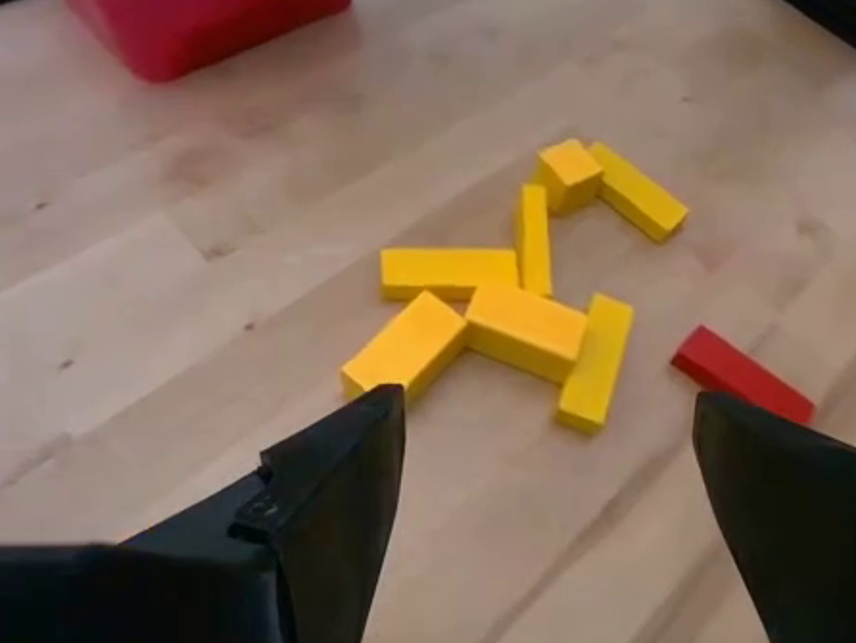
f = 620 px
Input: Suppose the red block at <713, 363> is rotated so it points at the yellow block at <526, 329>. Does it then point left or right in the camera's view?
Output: left
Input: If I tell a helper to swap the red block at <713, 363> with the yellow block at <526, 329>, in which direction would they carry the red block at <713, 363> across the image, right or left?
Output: left
